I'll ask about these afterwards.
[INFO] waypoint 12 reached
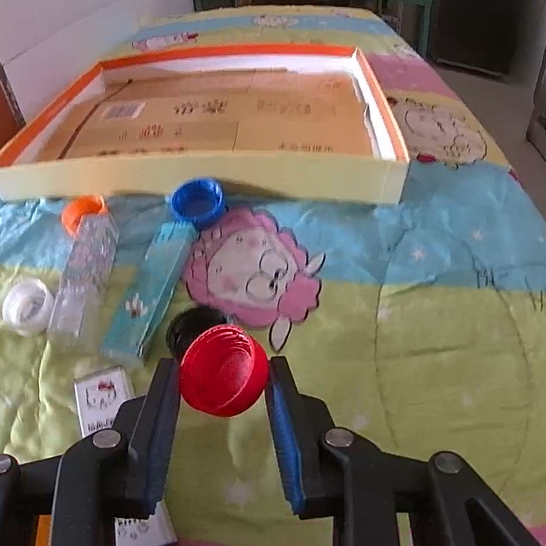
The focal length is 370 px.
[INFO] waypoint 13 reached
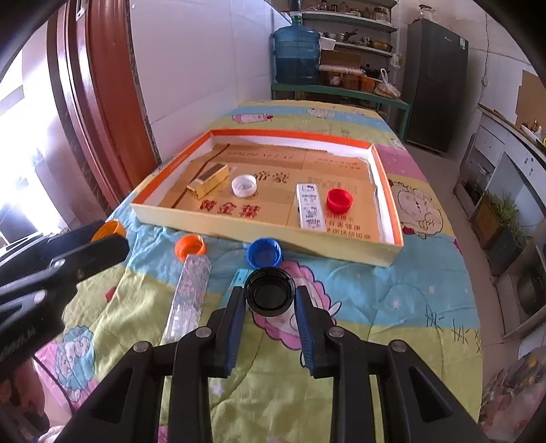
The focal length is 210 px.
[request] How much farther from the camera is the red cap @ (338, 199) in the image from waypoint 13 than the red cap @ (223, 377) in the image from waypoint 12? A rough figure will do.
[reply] 13cm
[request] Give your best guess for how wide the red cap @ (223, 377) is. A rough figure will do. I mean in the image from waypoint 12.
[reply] 3cm
